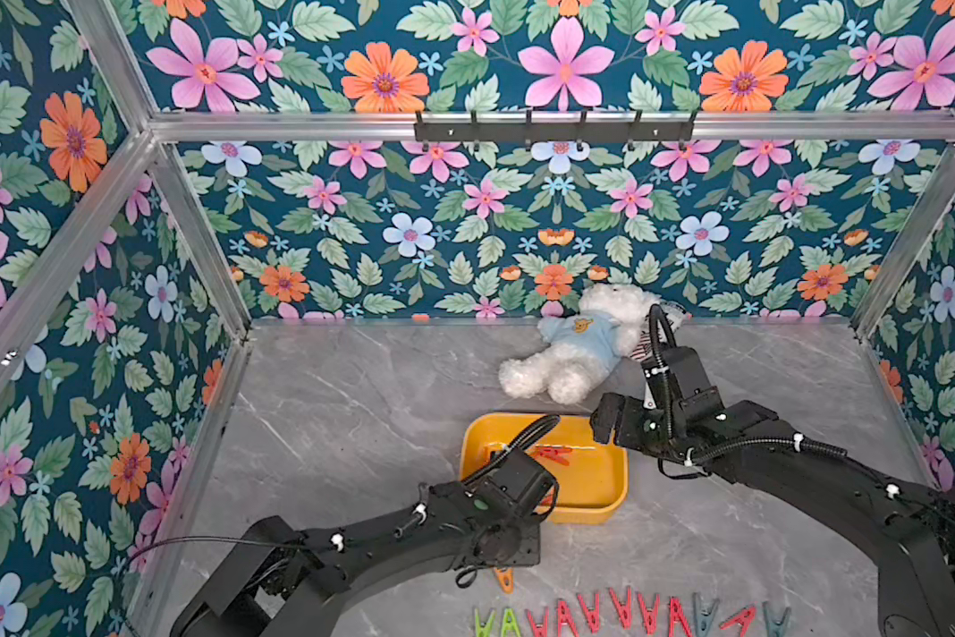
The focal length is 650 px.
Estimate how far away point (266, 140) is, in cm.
98.2
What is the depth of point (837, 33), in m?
0.86
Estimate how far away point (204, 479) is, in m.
1.04
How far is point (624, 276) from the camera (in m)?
1.20
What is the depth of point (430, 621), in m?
0.89
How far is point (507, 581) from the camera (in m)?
0.90
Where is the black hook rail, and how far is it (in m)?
(476, 132), 0.936 m
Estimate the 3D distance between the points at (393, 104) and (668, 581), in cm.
78.2
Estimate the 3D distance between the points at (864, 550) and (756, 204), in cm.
70.0
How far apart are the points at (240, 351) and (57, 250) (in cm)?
47.4
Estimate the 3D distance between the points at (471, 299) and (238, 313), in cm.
43.7
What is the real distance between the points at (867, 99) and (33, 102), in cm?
107.9
